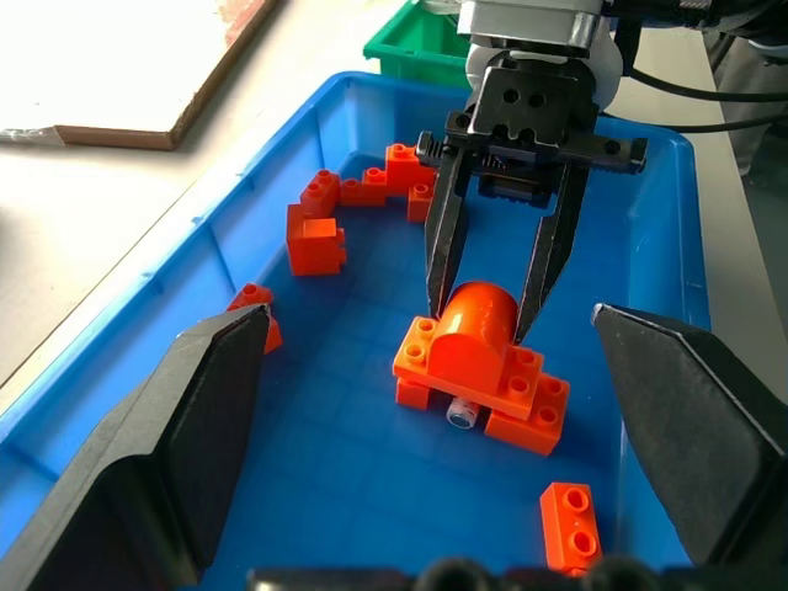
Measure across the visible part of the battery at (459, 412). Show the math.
Actual span ~ 1.4 cm
Endpoints: (448, 407), (476, 421)
Apparent span = sqrt((476 - 448)**2 + (421 - 407)**2) = 31 px
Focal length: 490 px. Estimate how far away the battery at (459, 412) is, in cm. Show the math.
Distance = focal length * actual span / apparent span = 490 * 1.4 / 31 = 22.1 cm
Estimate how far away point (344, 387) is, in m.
0.234
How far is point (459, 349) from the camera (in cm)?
18.7
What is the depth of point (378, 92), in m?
0.326
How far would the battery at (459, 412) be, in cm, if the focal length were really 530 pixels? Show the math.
Distance = focal length * actual span / apparent span = 530 * 1.4 / 31 = 23.9 cm
